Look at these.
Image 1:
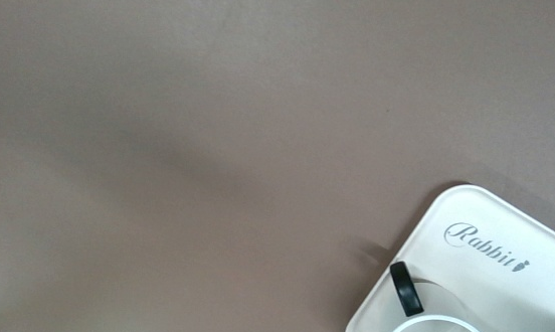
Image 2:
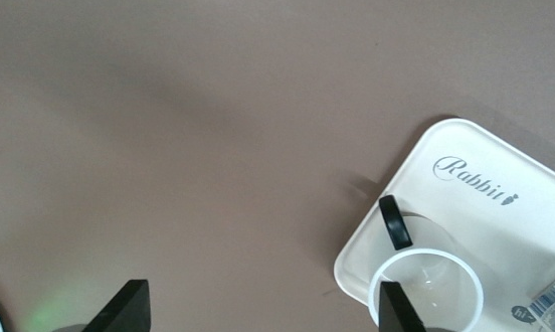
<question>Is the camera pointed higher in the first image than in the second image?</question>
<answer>Yes</answer>
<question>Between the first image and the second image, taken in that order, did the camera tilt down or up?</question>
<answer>Down</answer>
